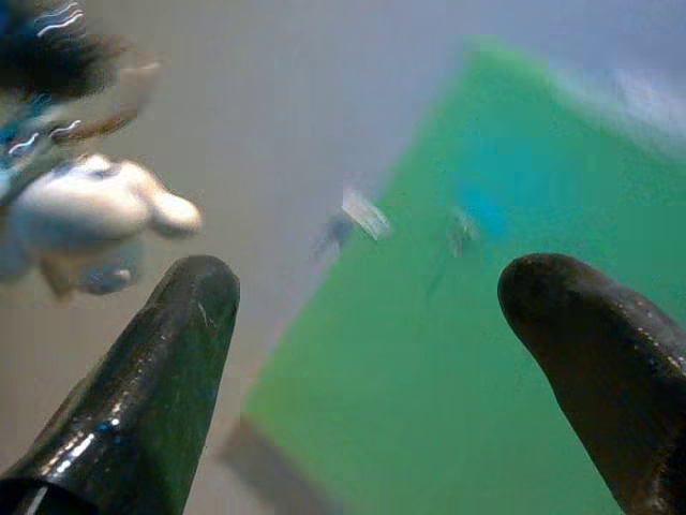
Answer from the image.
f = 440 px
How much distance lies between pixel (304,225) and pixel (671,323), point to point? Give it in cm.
around 40.4cm
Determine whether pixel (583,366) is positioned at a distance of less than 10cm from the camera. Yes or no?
yes
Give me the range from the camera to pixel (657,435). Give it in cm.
around 6.1cm
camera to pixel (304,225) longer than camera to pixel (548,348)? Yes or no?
yes
